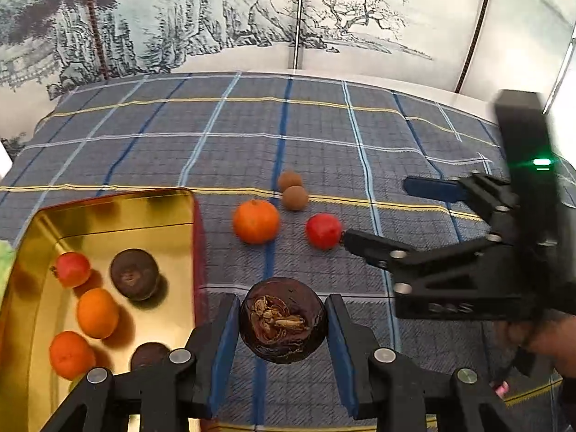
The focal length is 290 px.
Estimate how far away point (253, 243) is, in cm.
24.1
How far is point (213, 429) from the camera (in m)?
0.142
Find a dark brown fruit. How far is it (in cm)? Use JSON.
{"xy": [135, 271], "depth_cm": 19.9}
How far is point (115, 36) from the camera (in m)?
0.474
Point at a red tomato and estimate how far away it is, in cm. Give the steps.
Pixel: (324, 229)
Endpoints: (324, 213), (324, 250)
Size in the image = 250 − 213 = 37 px
Actual size ≈ 3.2 cm
Distance = focal length × actual size ÷ size in the image = 290 × 3.2 ÷ 37 = 25.1 cm
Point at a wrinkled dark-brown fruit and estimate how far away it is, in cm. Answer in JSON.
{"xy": [283, 325], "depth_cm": 10.3}
